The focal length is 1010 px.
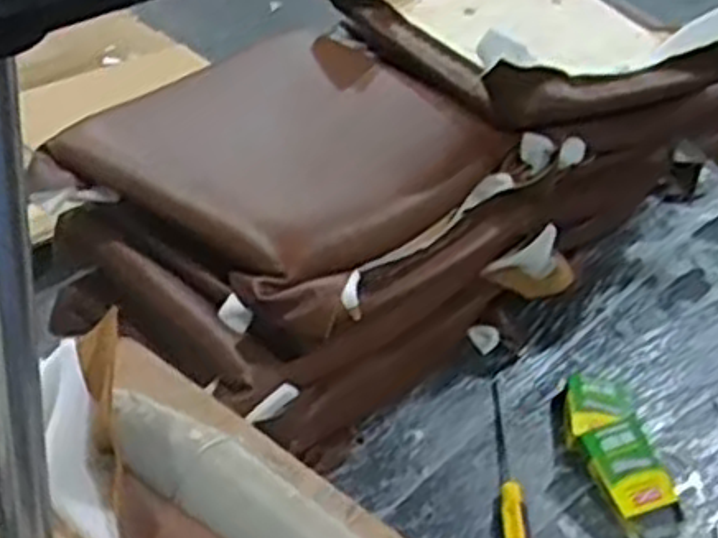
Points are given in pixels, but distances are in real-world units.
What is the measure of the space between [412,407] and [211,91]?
20.42 inches

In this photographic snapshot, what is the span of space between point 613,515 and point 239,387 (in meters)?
0.461

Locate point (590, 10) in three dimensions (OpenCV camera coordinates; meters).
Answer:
(0.358, -0.401, 1.579)

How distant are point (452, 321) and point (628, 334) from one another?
0.956 ft

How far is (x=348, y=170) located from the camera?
1286mm

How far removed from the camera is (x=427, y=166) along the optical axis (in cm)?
123.2

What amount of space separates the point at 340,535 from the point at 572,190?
819 mm

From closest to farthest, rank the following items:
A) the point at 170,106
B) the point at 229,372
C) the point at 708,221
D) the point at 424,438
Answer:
1. the point at 229,372
2. the point at 424,438
3. the point at 170,106
4. the point at 708,221

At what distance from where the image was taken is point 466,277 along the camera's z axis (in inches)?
53.00

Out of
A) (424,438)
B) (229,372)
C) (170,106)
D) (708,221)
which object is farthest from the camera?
(708,221)

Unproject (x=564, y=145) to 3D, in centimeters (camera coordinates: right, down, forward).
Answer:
(26.8, -16.2, 133.9)

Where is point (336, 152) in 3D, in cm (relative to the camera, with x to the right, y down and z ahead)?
(-2.9, -15.2, 130.9)

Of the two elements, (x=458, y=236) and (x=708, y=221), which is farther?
(x=708, y=221)

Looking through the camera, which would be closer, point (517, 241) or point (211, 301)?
point (211, 301)

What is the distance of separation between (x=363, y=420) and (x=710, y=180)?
833 millimetres

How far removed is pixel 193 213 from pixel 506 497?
0.492 metres

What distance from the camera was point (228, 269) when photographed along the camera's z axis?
1.130m

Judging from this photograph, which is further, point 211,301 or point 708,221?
point 708,221

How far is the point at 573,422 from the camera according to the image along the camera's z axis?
1304 mm

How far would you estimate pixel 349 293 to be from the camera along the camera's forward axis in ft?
3.514

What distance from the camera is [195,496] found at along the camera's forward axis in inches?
29.14

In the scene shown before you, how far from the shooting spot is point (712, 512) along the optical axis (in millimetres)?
1240

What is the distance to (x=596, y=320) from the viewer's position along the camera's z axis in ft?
4.905
